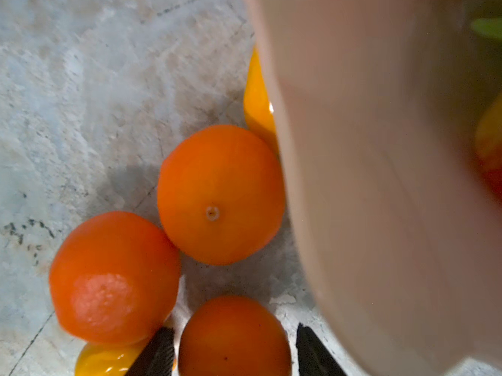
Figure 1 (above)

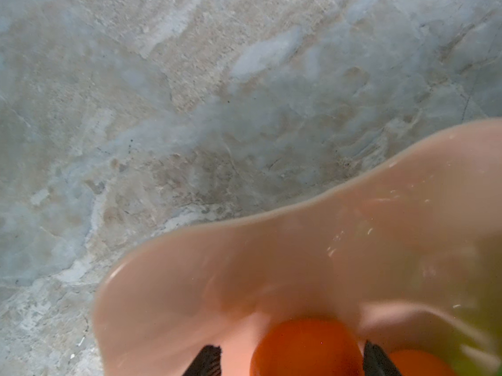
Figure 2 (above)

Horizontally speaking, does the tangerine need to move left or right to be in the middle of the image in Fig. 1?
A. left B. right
B.
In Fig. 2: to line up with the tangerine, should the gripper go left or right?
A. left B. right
B.
